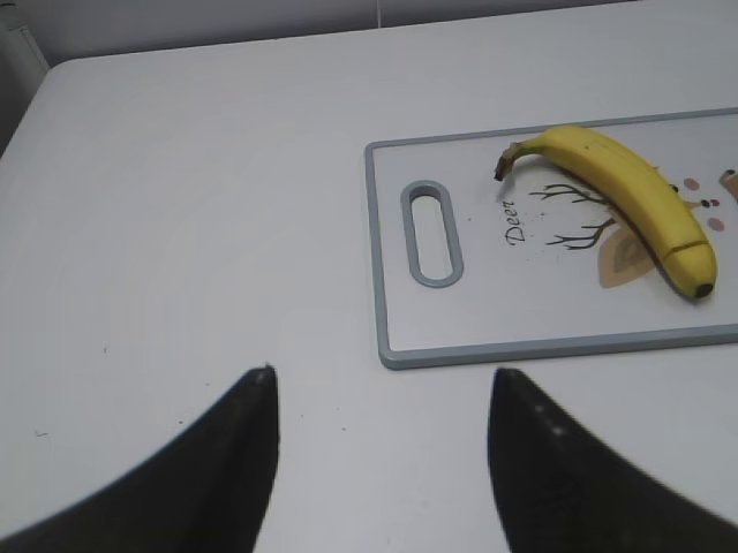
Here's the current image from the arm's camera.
Estimate the distance between the camera and the board near (542, 334). 375 mm
Which one is more in the foreground, point (247, 37) or point (497, 429)? point (497, 429)
Could you tell me how far apart the board near (542, 334) and point (30, 154) really are? 502 mm
How much distance separates the camera from point (391, 319)? 391 mm
